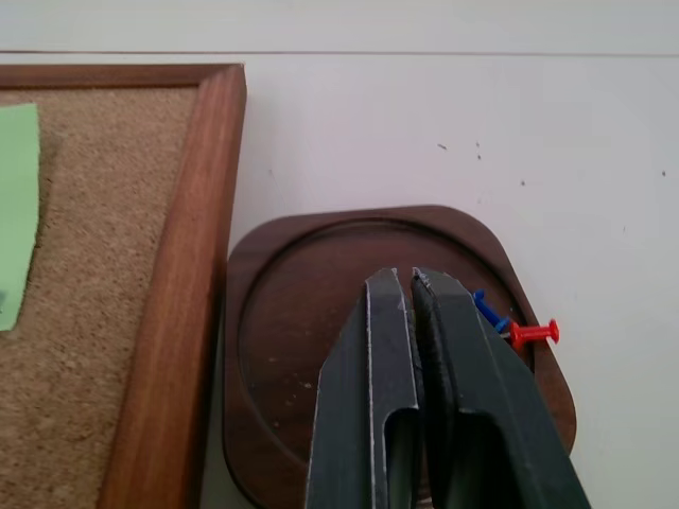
Input: Say the depth of the point at x=421, y=461. (in mm)
Output: 64
Input: Distance of the tray located at x=309, y=319 from the lens? (in mm)
Output: 122
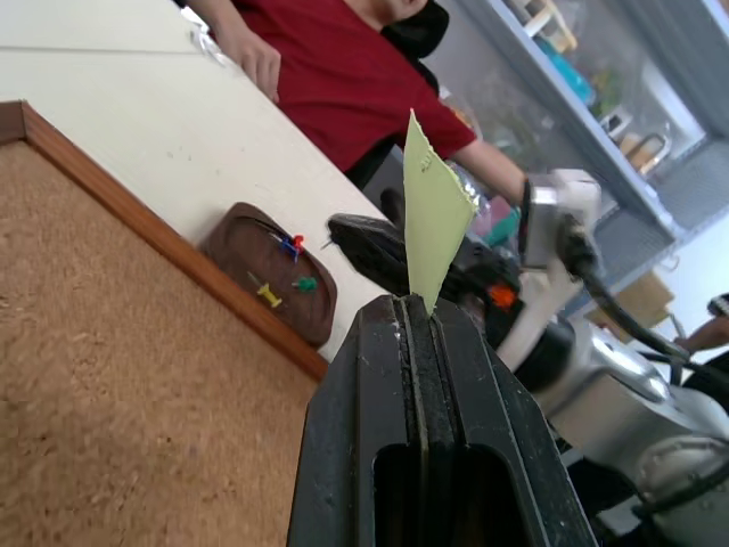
Input: Say the depth of the note located at x=432, y=218. (in mm)
Output: 96
Input: Distance of the point at x=541, y=30 from the lens? (in mm)
Output: 1280
